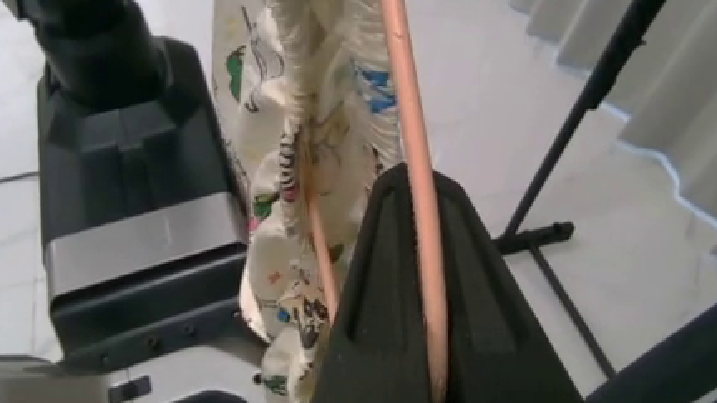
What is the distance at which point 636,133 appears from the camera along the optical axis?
1520 millimetres

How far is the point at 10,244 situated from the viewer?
1080mm

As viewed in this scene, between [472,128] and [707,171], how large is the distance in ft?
2.032

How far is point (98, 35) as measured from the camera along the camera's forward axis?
42.2cm

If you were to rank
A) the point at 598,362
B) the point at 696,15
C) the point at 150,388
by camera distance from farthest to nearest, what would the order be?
the point at 696,15 → the point at 598,362 → the point at 150,388

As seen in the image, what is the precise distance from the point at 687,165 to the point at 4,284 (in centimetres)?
164.7

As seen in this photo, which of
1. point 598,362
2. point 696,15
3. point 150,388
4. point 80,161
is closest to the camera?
point 150,388

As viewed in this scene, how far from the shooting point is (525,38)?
182.0cm

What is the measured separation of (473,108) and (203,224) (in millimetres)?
1271

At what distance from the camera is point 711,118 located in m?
1.357

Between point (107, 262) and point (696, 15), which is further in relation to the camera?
point (696, 15)

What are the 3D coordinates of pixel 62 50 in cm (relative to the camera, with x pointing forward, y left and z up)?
(42.1, 23.3, 11.9)

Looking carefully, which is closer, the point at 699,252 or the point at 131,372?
the point at 131,372

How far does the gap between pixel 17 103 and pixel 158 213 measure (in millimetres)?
1148

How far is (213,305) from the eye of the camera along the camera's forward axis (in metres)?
0.407

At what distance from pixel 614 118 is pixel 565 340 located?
80.6cm

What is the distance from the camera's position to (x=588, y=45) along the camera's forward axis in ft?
5.493

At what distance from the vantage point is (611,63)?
849 millimetres

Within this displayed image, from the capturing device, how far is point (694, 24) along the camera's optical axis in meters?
1.312

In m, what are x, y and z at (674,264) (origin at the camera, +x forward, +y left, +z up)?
(1.290, -0.777, -0.155)

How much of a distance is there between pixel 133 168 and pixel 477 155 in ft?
3.686

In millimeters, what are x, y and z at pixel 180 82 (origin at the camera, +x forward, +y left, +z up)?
(489, 162, 109)

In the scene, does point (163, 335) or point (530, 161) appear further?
point (530, 161)
